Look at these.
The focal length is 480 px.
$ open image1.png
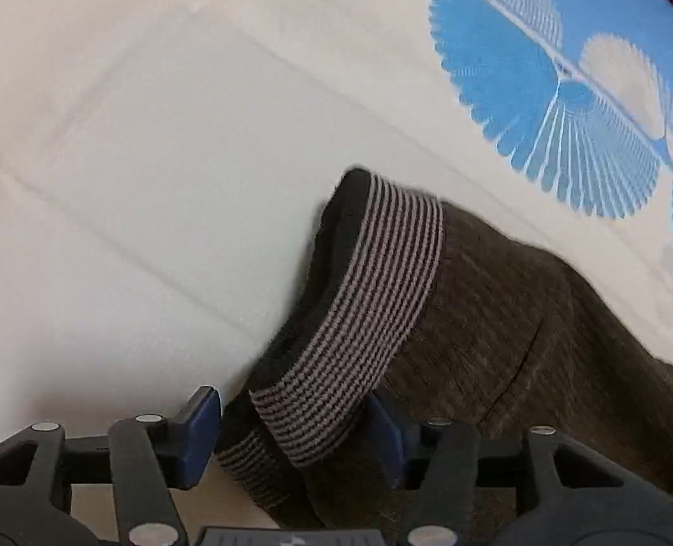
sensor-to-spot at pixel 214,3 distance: 26.1 cm
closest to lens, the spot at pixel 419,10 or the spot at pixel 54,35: the spot at pixel 54,35
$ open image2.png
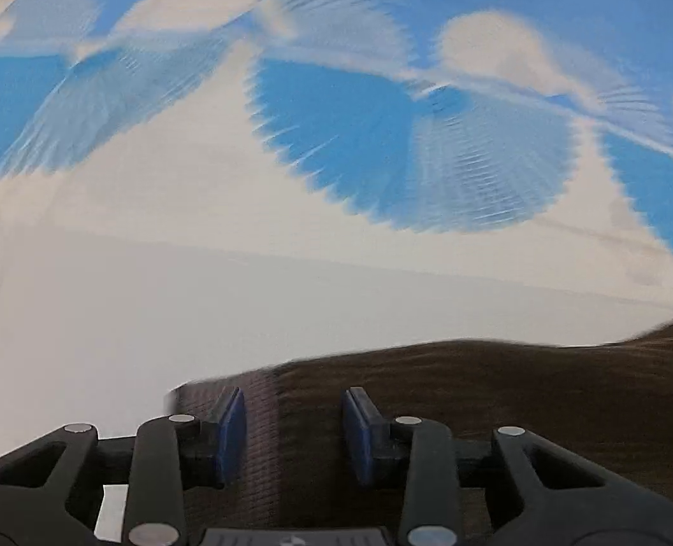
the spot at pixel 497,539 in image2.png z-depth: 5.8 cm
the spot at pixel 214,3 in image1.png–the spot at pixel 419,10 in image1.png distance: 15.3 cm
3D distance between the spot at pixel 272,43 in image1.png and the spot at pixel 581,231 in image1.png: 25.4 cm
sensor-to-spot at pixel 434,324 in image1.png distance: 17.4 cm
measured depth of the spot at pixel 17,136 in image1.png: 20.7 cm
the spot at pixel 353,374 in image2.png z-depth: 16.9 cm
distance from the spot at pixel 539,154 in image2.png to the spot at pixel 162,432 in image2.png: 34.5 cm
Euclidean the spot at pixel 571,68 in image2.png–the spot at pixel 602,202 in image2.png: 18.2 cm
